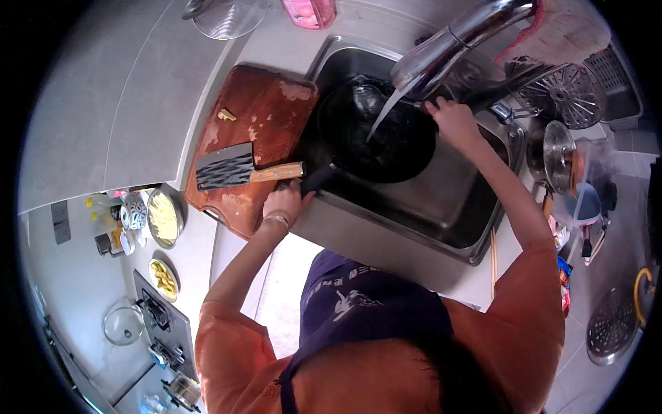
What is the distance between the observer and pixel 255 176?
0.434 m

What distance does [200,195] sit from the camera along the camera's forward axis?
47.5 centimetres

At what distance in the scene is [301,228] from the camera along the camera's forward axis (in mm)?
486

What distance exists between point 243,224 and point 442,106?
49.7 centimetres

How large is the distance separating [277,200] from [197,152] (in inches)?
11.87

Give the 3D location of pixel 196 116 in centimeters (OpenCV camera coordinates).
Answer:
(-37.3, -24.6, 41.1)

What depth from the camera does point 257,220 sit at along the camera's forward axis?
0.471m

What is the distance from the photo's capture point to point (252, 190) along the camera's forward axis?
0.457 metres

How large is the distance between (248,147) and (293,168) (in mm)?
132

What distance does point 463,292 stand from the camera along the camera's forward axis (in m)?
0.469

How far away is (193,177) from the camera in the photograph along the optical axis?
18.46 inches

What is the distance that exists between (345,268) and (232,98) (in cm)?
51.5

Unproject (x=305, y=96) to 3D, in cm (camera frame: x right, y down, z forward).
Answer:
(-7.9, -24.9, 40.7)

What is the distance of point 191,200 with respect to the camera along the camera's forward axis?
0.484 meters

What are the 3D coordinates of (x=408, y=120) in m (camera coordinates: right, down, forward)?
(0.210, -0.288, 0.601)

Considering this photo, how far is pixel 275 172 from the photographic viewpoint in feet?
1.388
